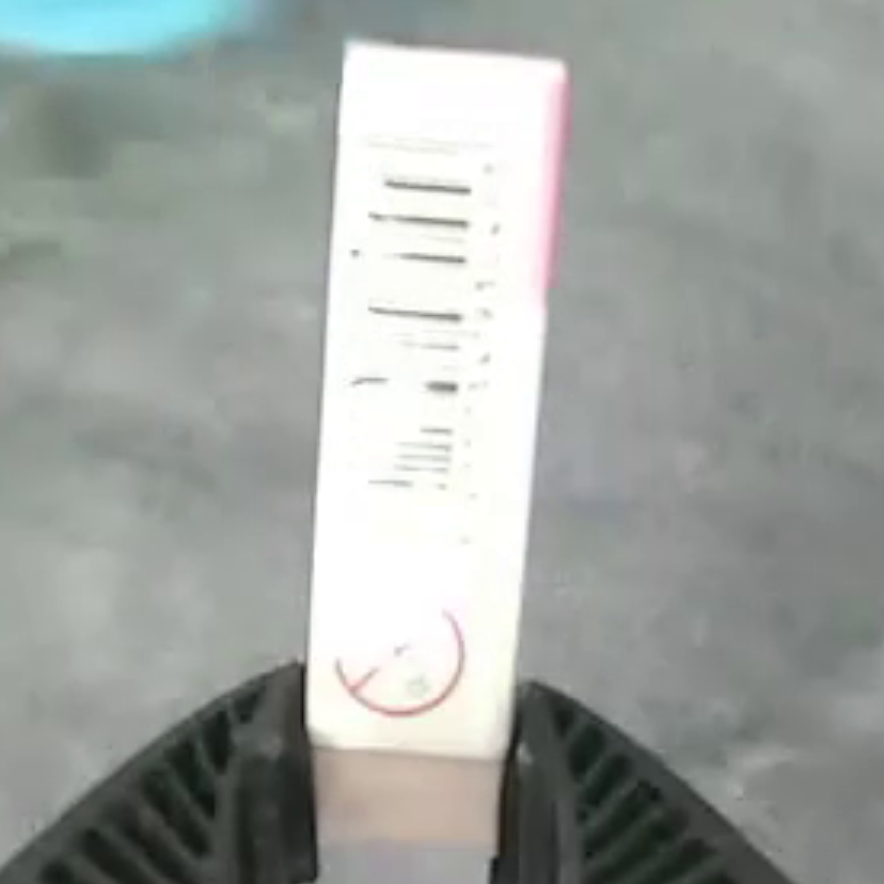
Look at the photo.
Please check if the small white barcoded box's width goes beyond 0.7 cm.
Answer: Yes.
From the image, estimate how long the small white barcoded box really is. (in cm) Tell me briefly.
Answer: close to 5.9 cm
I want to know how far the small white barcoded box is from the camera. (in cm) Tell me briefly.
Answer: Estimated at 11.8 cm.
